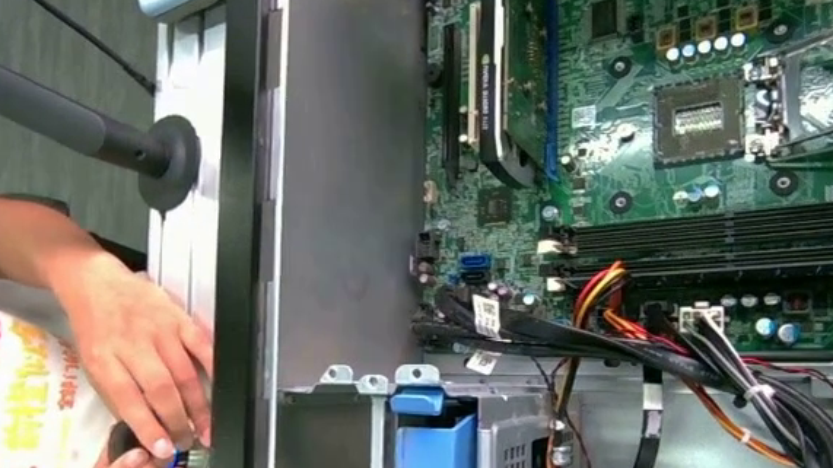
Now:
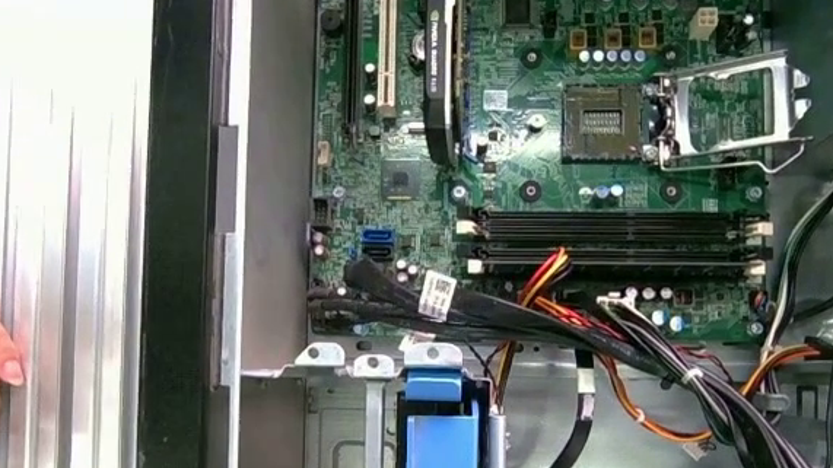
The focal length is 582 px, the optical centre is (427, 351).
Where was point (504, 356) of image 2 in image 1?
[566, 371]
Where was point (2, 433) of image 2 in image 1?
hidden
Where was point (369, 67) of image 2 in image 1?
[463, 109]
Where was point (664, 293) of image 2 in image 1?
[768, 299]
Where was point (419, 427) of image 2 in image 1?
[406, 438]
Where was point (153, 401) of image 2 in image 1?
[219, 410]
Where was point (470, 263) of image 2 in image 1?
[549, 281]
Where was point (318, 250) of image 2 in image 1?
[422, 278]
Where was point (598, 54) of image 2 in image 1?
[688, 48]
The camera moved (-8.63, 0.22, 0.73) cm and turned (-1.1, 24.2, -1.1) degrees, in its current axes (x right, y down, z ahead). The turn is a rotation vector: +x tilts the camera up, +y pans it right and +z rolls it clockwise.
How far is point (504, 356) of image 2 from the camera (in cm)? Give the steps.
Match in image 1: (566, 371)
Lens distortion: small
Corrected for the turn = (566, 371) rotated by (1.1, -24.2, 1.1) degrees = (316, 360)
Parallax in x = 316 - 504 = -188 px
Pixels from centre = 316 - 427 = -111 px
Depth = (focal length * move right - pixels from centre * move ahead) / parallax = (582 * (-8.63) - (-111) * 0.73) / (-188) = (-5022.66 - (-81.03)) / (-188) = -4941.63 / (-188) = 26.3 cm
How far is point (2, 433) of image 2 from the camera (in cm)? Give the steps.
Match in image 1: hidden, so can't triangulate
Depth by eye: about 34.7 cm
